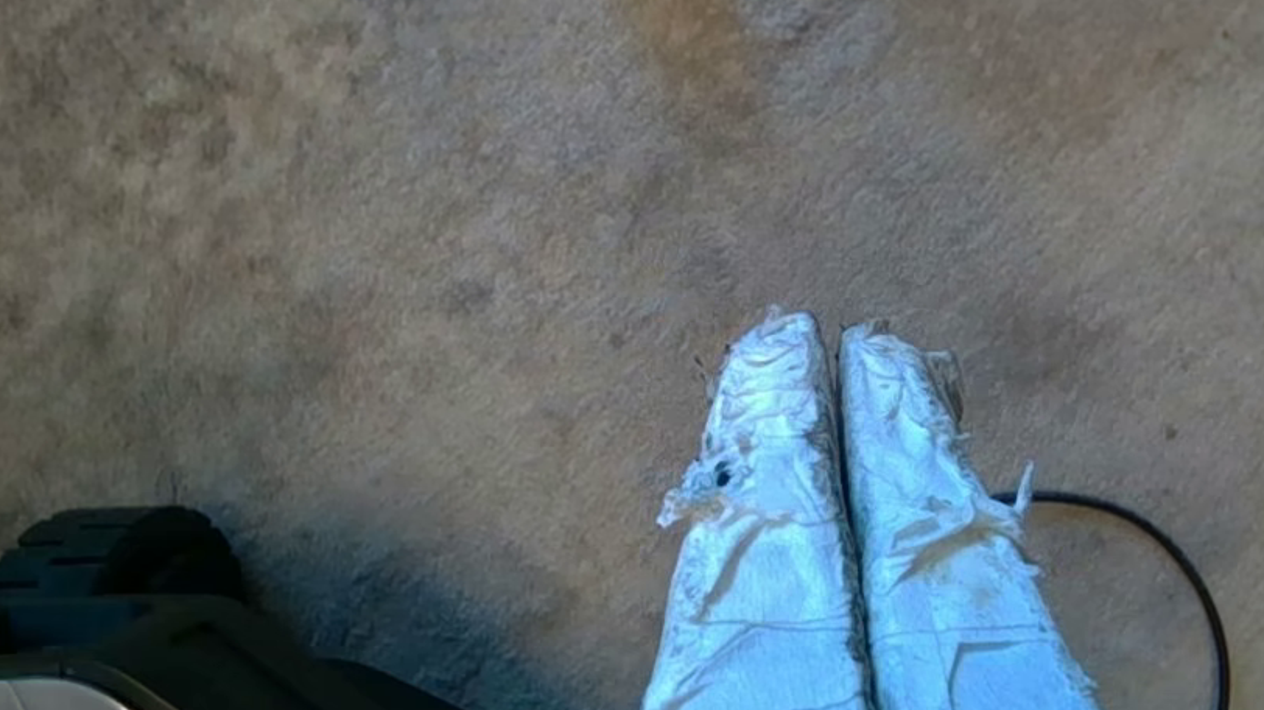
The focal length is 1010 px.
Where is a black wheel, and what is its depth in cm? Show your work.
Pixel: (120, 551)
Endpoints: (10, 551), (231, 552)
Span in the image = √((231 - 10)² + (552 - 551)²) = 221 px
True span ≈ 10.2 cm
Depth = focal length × true span / span in the image = 1010 × 10.2 / 221 = 46.6 cm
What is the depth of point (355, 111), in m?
0.52
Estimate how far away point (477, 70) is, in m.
0.51
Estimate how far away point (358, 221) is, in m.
0.52
